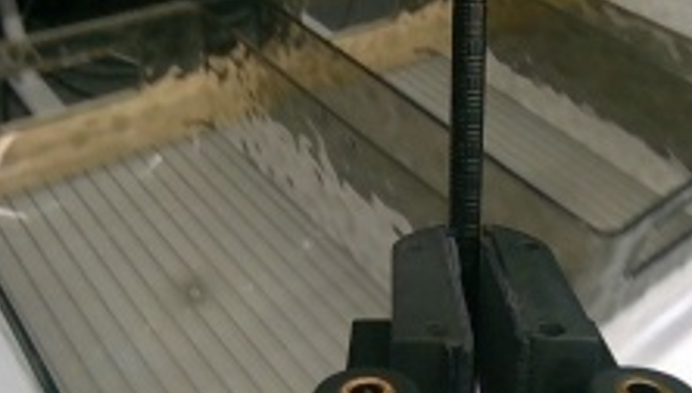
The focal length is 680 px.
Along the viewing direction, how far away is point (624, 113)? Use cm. It's about 39.7 cm away.
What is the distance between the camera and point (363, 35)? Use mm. It's 477 mm away.
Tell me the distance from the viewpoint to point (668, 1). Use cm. It's 54.5 cm away.
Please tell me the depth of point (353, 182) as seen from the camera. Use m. The depth is 0.317 m.
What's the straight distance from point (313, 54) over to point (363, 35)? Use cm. Just about 11.4 cm.
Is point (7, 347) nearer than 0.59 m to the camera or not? yep
